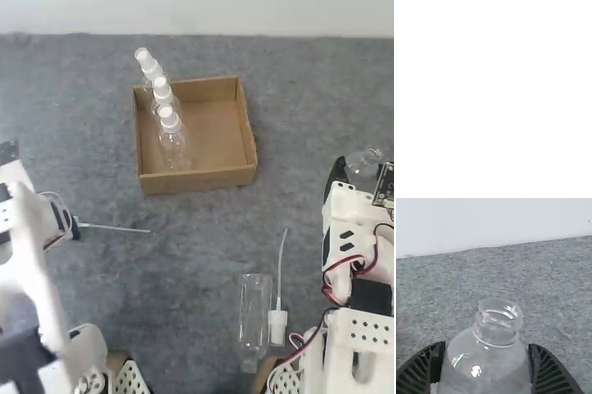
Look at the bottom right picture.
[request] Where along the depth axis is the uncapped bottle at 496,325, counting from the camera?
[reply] 11.9cm
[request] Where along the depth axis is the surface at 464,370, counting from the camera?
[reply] 11.7cm
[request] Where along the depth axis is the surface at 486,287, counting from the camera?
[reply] 42.8cm
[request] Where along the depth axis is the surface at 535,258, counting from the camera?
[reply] 49.6cm
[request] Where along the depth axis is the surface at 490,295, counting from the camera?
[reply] 41.0cm
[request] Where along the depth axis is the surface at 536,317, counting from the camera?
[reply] 38.0cm
